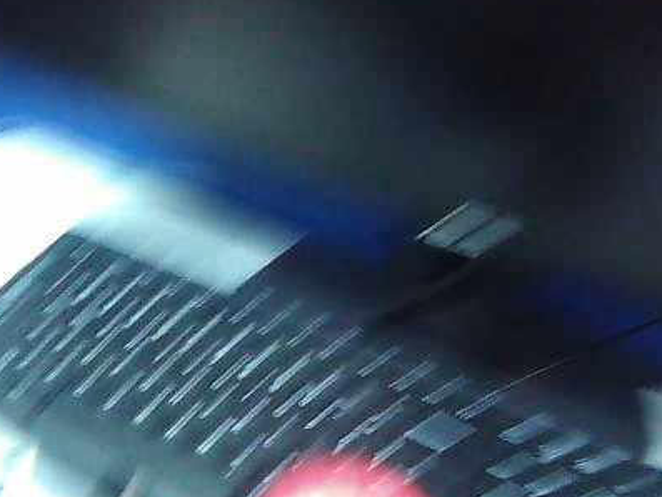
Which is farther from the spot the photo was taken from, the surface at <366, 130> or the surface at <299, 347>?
The surface at <299, 347>.
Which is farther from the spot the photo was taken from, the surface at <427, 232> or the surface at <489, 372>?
The surface at <489, 372>.
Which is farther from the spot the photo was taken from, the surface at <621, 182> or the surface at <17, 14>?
The surface at <17, 14>.
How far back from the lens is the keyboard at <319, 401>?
Roughly 40.5 centimetres.
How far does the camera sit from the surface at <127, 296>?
Roughly 44.9 centimetres.
